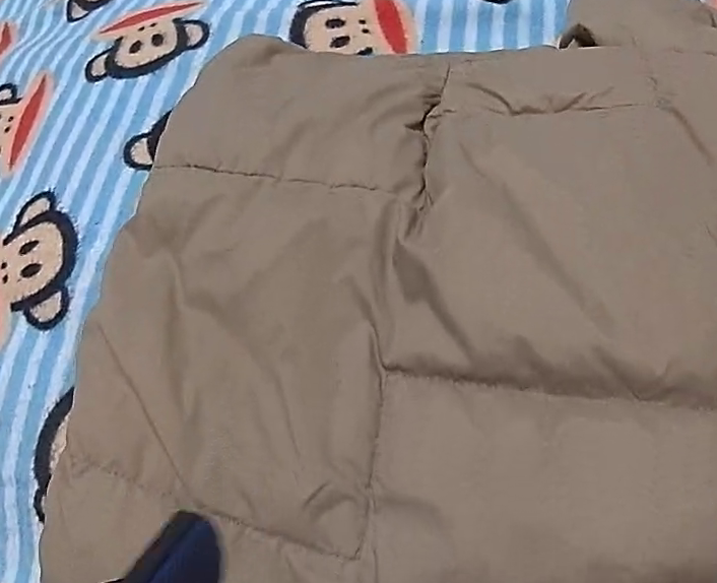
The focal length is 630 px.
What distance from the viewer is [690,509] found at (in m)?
0.143

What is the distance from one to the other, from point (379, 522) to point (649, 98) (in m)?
0.185

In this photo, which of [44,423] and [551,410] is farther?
[44,423]

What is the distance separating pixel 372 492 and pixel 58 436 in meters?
0.156

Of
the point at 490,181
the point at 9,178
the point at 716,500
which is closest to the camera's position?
the point at 716,500

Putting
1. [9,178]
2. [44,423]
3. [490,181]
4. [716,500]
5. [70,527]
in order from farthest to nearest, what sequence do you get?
[9,178] > [44,423] > [490,181] > [70,527] > [716,500]

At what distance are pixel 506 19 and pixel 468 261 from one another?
0.733 ft

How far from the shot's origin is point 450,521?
15.9 centimetres

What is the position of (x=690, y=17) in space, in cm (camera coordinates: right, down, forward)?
(15.6, -13.9, 25.6)

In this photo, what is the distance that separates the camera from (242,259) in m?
0.209

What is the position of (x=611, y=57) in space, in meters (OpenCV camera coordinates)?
(0.102, -0.101, 0.235)

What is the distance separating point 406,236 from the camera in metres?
0.200

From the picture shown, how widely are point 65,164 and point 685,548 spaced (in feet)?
1.105

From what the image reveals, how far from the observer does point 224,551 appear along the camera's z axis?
0.556ft

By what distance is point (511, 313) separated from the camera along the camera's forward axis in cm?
17.5

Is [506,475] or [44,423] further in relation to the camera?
[44,423]

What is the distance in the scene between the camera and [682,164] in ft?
0.632

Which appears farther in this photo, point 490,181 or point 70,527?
point 490,181

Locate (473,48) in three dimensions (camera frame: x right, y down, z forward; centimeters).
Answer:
(6.1, -13.9, 33.3)

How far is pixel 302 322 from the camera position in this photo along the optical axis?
0.195 metres

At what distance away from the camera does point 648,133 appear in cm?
20.5

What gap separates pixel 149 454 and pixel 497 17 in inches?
11.88

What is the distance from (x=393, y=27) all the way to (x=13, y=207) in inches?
9.29
